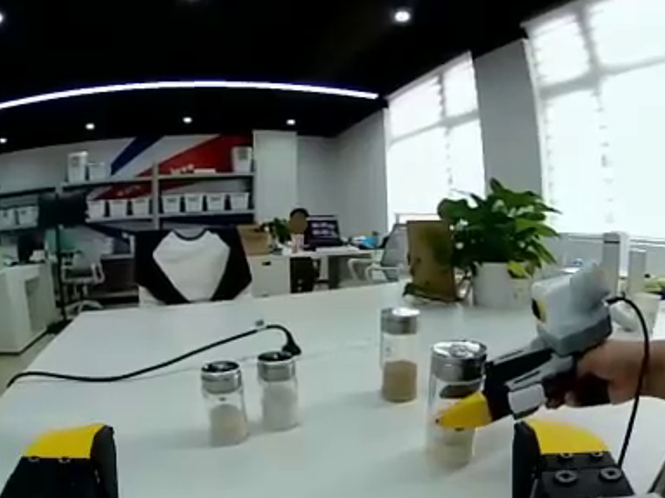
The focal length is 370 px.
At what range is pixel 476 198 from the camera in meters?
1.035

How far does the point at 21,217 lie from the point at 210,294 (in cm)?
473.5

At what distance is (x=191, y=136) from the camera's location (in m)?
5.139

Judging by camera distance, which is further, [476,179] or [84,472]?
[476,179]

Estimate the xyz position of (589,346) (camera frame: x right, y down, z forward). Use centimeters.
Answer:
(22.9, 8.2, 25.6)

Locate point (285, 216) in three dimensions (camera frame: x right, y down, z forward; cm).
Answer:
(-69.6, -49.5, 539.6)

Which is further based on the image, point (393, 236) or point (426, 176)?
point (426, 176)

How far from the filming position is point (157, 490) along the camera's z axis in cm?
25.7

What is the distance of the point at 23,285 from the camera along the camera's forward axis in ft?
8.107

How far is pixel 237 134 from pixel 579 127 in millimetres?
4705

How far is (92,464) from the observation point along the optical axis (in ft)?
0.235

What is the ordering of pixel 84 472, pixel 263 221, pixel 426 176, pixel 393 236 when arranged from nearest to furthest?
pixel 84 472
pixel 393 236
pixel 426 176
pixel 263 221

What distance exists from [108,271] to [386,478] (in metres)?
4.864

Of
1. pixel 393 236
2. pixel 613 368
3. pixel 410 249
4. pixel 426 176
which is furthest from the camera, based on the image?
pixel 426 176

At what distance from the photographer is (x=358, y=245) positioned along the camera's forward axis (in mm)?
3787

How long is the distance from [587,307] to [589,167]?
2470 millimetres

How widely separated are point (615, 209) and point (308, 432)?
2.482 meters

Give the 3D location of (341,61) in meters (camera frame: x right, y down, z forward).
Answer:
(0.114, -2.134, 3.762)

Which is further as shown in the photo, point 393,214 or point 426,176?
point 393,214

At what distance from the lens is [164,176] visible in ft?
15.585

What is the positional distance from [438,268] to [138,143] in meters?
5.301

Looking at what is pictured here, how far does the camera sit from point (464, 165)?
3.305m

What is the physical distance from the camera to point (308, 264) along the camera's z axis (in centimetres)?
386.8
